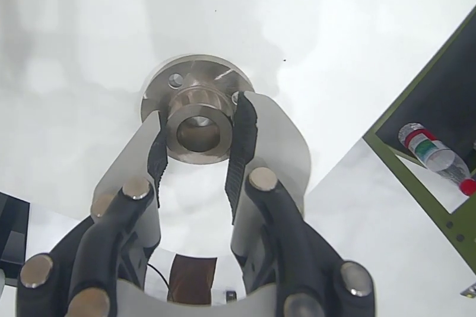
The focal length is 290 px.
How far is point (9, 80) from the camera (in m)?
0.14
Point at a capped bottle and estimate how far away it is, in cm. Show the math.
Pixel: (433, 156)
Endpoints: (429, 169), (447, 147)
Apparent size = √((447 − 429)² + (169 − 147)²) = 28 px
True size ≈ 6.4 cm
Distance = focal length × true size / apparent size = 290 × 6.4 / 28 = 66.3 cm
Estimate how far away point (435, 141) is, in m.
0.62
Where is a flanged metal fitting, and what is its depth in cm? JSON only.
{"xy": [190, 79], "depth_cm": 12.5}
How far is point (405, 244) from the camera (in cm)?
109.9
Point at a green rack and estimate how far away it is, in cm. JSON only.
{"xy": [427, 200], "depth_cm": 47.6}
